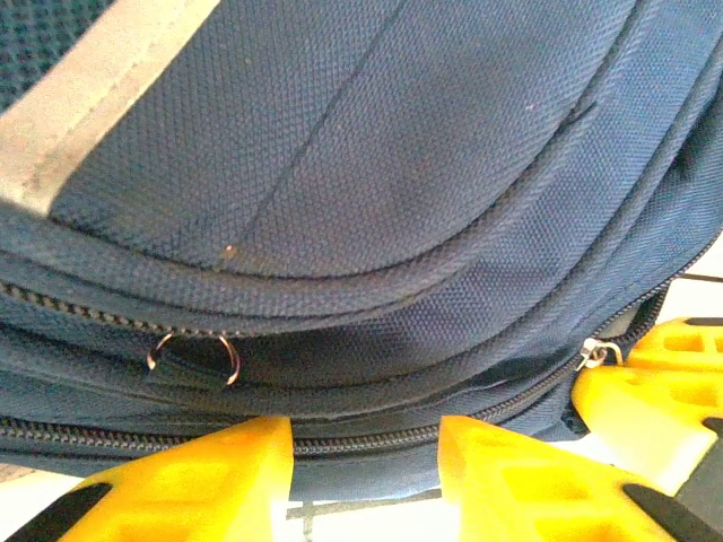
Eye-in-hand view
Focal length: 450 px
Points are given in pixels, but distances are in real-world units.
The distance of point (251, 295) from point (277, 79) is about 3.2 cm.
Along the camera's viewing axis, point (113, 300) is 6.3 cm out.
In this photo, of point (277, 79) and point (707, 263), the one closer to the camera is point (277, 79).
The distance between the lens and point (96, 369) is 7.3 cm.
The camera sees point (366, 281) at a depth of 7.5 cm.
Looking through the camera, point (251, 295) is about 6.7 cm away.
Point (199, 381) sits 7.9 cm from the camera.
